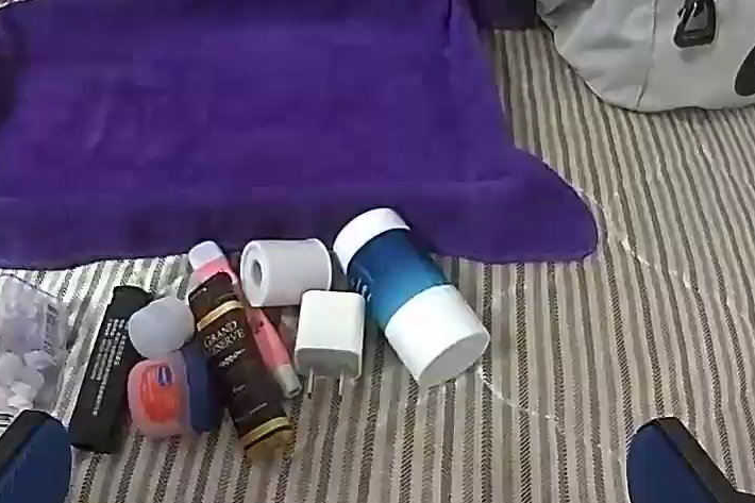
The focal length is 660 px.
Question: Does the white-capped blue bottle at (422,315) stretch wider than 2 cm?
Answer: Yes

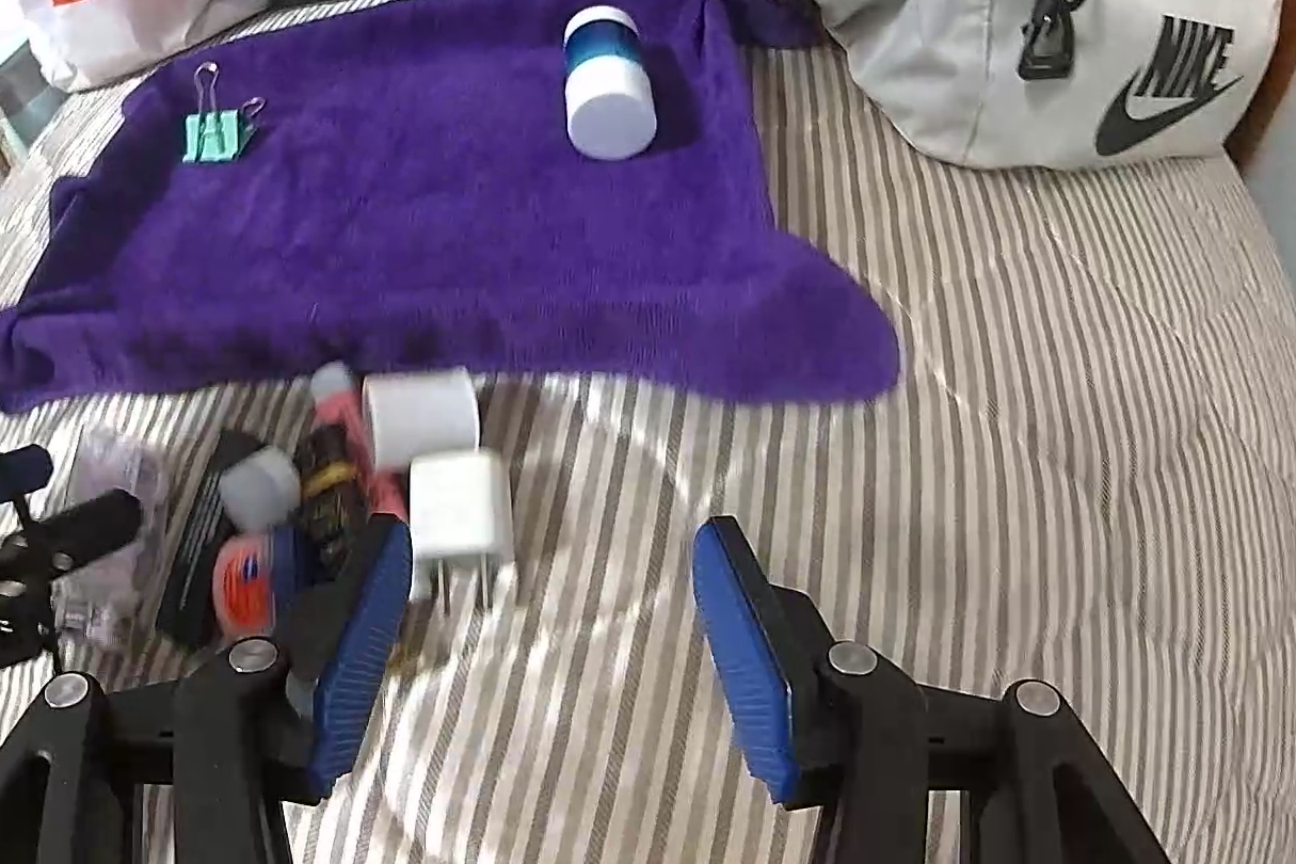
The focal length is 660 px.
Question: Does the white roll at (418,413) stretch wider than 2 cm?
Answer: Yes

